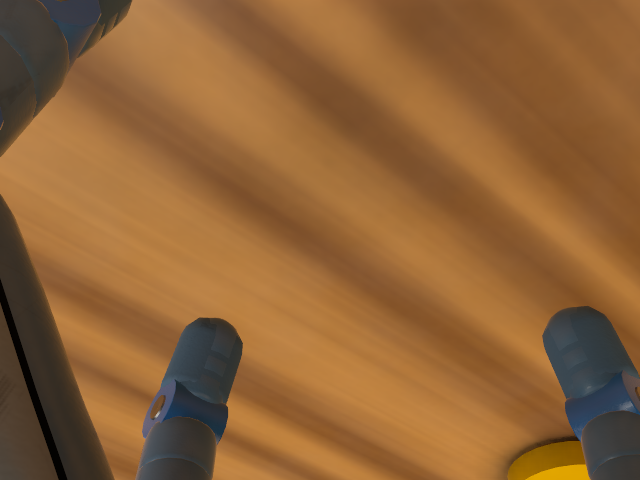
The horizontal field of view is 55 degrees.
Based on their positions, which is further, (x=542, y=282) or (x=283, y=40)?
(x=542, y=282)

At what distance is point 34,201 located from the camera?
0.231 meters

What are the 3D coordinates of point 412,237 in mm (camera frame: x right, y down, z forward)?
(35, -1, 234)

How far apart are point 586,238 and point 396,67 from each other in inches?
4.01

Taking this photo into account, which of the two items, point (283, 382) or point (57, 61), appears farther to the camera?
point (283, 382)

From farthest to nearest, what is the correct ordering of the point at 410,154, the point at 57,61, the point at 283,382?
the point at 283,382
the point at 410,154
the point at 57,61

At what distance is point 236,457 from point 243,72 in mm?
236

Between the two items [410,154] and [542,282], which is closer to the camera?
[410,154]

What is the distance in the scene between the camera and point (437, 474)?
35.0 cm

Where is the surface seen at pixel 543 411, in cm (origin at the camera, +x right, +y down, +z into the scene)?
(11.1, 8.5, 30.5)

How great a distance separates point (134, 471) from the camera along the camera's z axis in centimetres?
36.4

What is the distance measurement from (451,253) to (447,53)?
3.25 inches

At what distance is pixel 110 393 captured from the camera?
1.024 feet

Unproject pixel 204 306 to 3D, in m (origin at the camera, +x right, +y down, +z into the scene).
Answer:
(-0.050, 0.029, 0.266)

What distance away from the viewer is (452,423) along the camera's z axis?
1.035 feet

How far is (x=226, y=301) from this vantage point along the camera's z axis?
0.863ft

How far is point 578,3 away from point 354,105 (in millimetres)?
71

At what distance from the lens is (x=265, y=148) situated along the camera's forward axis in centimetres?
21.1

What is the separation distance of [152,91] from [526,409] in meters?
0.231

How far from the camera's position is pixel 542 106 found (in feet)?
0.642

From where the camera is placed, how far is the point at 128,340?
28.3cm

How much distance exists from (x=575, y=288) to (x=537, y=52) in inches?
4.19

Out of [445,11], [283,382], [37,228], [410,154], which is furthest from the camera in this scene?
[283,382]
